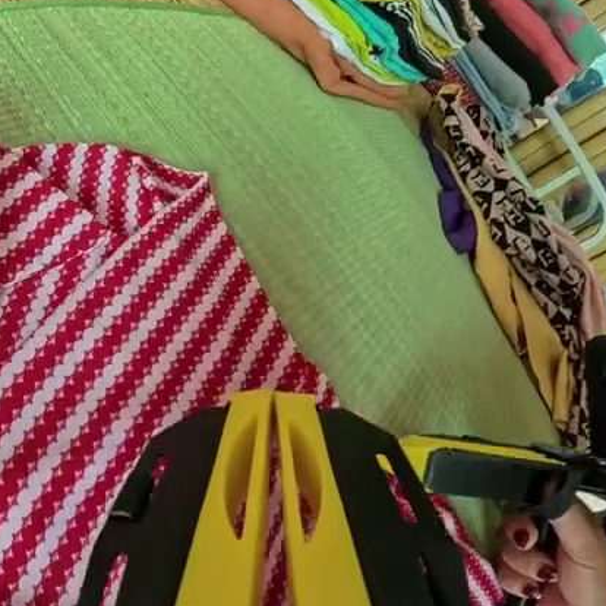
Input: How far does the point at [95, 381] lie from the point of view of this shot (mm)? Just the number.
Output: 149
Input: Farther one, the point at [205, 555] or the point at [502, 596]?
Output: point at [502, 596]
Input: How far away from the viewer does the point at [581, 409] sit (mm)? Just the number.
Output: 470
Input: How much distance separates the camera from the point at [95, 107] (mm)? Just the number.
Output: 234
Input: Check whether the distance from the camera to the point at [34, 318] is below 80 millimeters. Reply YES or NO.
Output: NO
